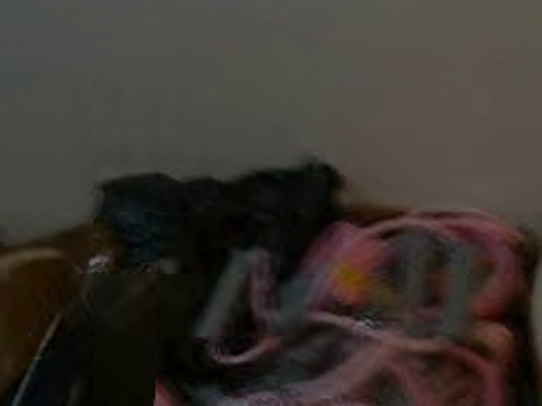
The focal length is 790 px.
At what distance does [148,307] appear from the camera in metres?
0.100

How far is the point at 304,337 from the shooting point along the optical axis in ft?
1.847

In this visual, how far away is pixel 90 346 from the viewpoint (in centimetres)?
8.4

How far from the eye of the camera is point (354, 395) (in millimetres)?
520

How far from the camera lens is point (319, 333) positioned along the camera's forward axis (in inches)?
22.11

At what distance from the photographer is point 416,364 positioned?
0.529 m

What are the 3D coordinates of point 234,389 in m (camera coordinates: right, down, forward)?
(-0.024, 0.126, 0.548)

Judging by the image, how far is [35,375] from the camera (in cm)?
8.2

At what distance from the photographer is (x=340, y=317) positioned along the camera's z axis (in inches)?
22.27

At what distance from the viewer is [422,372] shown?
525mm
